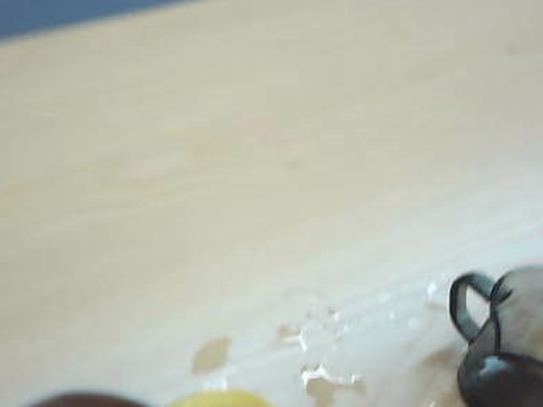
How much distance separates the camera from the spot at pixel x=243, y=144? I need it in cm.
43.7 centimetres.
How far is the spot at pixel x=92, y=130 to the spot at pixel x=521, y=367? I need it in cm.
30.6 centimetres.
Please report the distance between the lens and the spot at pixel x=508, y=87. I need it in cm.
52.2 centimetres.
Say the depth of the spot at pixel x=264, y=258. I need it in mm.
362 millimetres.
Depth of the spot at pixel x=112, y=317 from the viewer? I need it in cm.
32.1 centimetres.
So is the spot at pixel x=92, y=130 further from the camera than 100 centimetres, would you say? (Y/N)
N.
